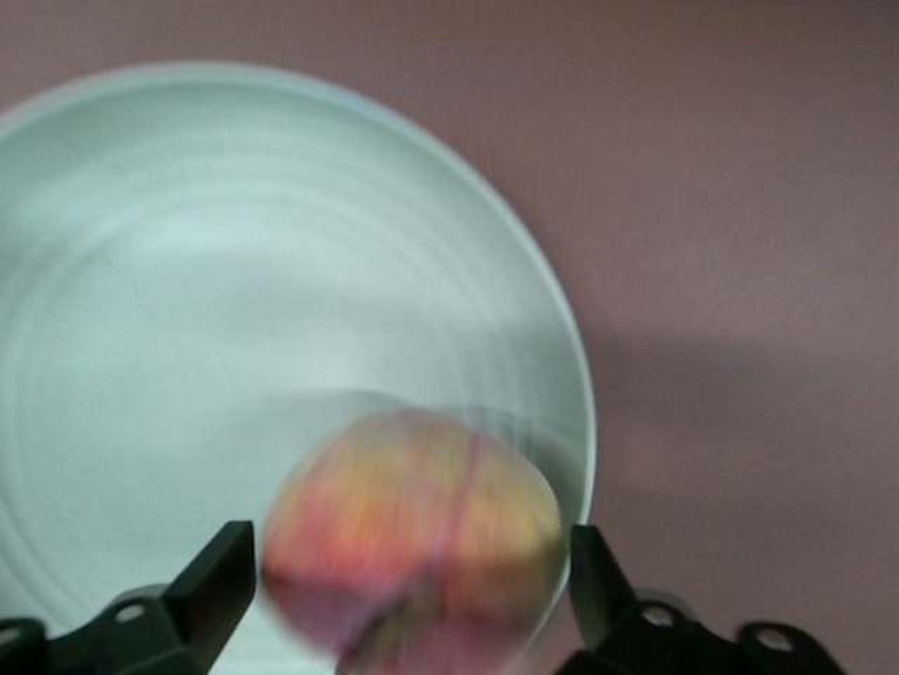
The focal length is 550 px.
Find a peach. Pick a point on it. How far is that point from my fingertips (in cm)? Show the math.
Where the fingertips would meet: pixel (417, 537), depth ≈ 16.4 cm
Peach: pixel (413, 549), depth ≈ 12.6 cm
Ahead = object depth − fingertip depth = 12.6 − 16.4 = -3.8 cm
Right of the fingertips ≈ 0.2 cm
Down from the fingertips ≈ -1.1 cm
Distance = √(ahead² + right² + down²) = √((-3.8)² + 0.2² + (-1.1)²) = 4.0 cm
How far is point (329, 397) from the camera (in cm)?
18.8
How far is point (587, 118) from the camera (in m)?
0.181
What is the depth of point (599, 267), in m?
0.187
